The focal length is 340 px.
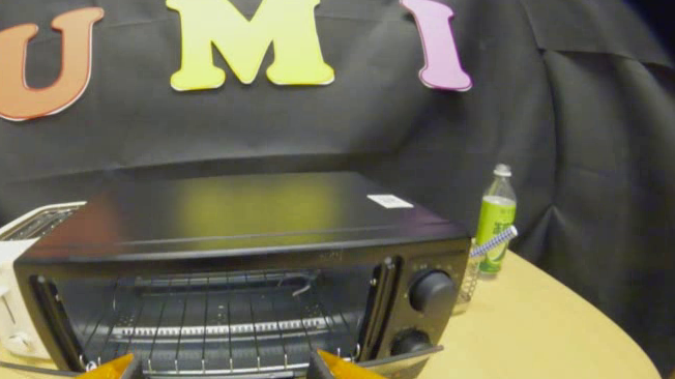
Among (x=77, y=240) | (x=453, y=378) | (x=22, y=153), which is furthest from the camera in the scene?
(x=22, y=153)

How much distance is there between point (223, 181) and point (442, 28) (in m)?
0.775

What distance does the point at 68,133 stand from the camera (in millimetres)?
531

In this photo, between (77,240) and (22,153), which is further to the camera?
(22,153)

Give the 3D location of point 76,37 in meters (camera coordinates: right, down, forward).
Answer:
(-0.531, -0.439, 0.530)

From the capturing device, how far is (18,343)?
0.203m

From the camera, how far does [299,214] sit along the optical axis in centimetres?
25.6

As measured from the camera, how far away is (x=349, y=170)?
728 millimetres

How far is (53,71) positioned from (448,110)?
3.006 ft

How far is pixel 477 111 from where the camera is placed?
2.725 feet

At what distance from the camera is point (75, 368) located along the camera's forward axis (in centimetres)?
17.2

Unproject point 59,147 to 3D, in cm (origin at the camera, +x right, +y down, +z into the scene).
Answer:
(-55.1, -12.8, 52.4)

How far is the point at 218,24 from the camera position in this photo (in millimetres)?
649

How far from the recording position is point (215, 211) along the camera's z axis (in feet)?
0.829

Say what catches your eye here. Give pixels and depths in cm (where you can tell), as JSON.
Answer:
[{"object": "round wooden table", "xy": [538, 362]}, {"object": "black toaster oven", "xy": [238, 269], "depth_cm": 18.7}, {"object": "wire rack", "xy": [217, 326]}, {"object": "white pop-up toaster", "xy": [5, 285], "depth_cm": 19.3}, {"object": "green bottle", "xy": [495, 223], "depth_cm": 50.5}]

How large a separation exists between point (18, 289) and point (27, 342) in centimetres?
8.4

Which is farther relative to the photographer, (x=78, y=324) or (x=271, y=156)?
(x=271, y=156)

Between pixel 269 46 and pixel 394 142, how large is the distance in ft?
1.183
